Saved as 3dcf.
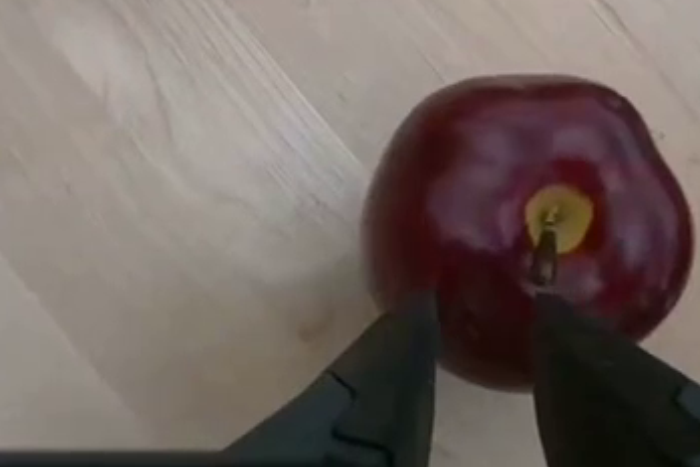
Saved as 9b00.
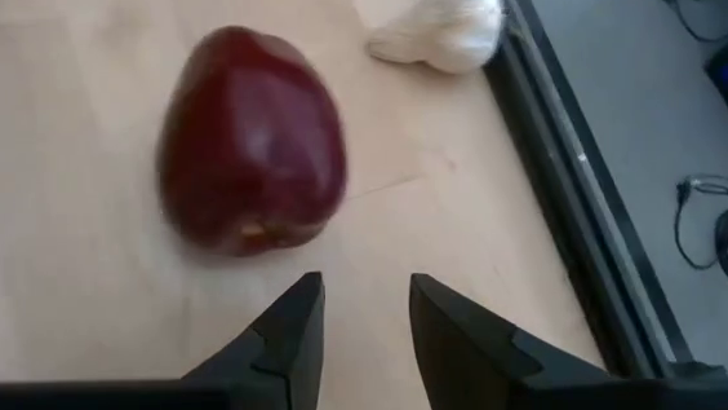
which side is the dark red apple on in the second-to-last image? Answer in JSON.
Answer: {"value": "right"}
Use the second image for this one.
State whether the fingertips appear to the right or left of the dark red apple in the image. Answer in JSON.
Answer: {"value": "right"}
